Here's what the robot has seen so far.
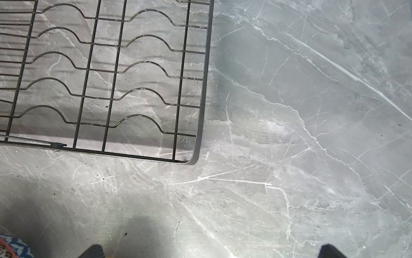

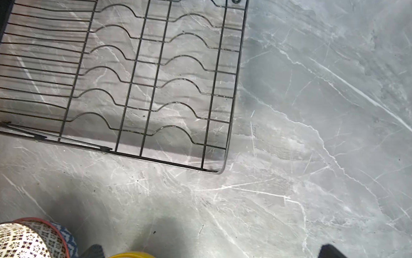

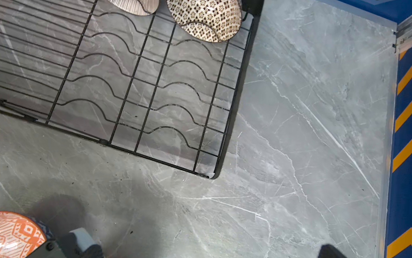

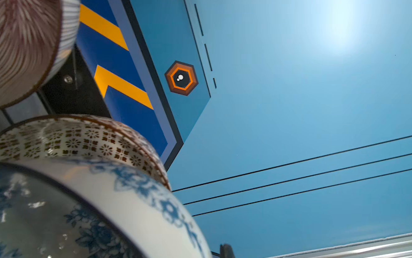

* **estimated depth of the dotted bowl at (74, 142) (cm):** 13
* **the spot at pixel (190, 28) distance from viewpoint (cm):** 28
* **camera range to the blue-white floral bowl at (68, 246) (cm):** 12
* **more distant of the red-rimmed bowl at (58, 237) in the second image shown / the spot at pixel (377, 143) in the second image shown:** spot at pixel (377, 143) in the second image shown
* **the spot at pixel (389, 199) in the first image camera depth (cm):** 27
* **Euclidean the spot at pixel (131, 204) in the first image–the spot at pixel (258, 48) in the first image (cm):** 27
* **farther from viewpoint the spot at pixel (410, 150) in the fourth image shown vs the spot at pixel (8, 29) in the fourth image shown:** spot at pixel (410, 150) in the fourth image shown
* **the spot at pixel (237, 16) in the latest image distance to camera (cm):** 27
